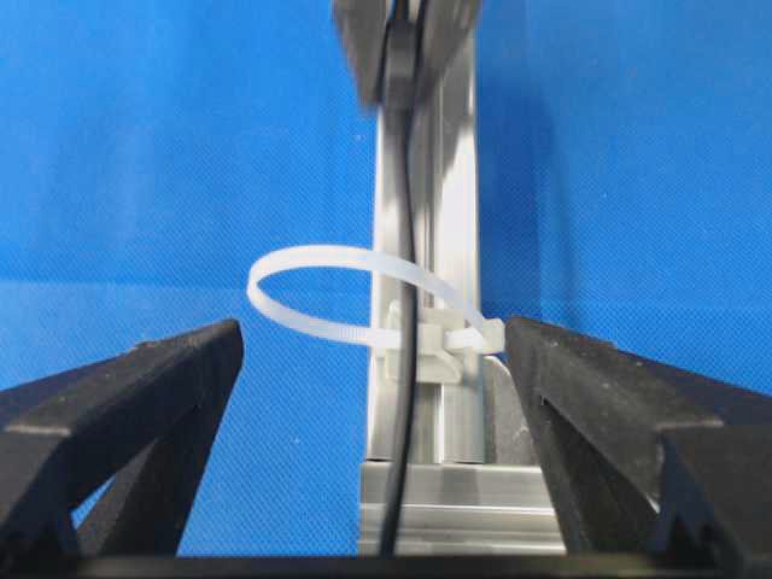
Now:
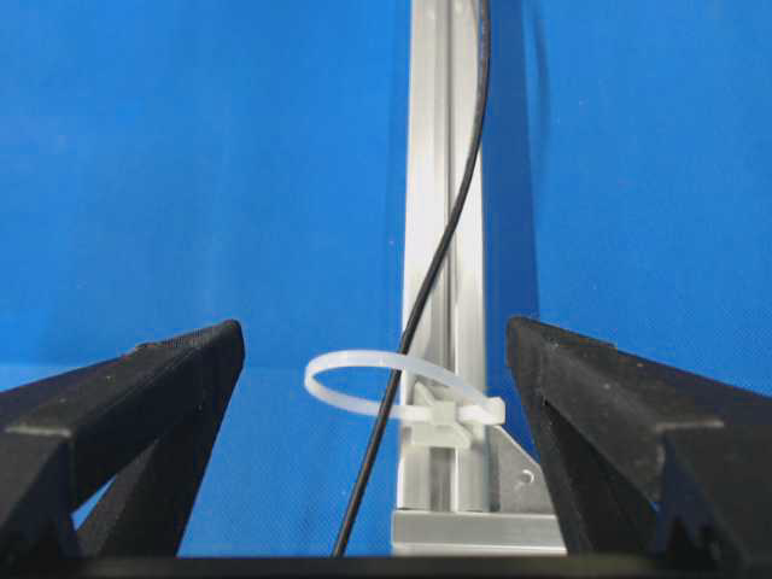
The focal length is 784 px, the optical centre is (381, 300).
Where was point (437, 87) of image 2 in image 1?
out of view
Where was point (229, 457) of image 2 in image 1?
hidden
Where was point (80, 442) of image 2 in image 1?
on the gripper
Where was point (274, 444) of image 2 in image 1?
hidden
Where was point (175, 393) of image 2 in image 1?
on the gripper
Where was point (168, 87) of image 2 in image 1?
out of view
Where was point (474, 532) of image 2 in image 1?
[464, 489]
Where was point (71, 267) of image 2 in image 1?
out of view
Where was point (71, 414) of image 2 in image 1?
on the gripper
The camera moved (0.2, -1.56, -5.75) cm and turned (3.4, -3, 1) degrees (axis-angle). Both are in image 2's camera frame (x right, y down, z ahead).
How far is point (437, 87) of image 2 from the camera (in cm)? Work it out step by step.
In image 1: out of view, so can't triangulate
Depth by eye: about 32.8 cm
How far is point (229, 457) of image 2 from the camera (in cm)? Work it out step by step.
In image 1: hidden, so can't triangulate
Depth by eye: about 29.2 cm
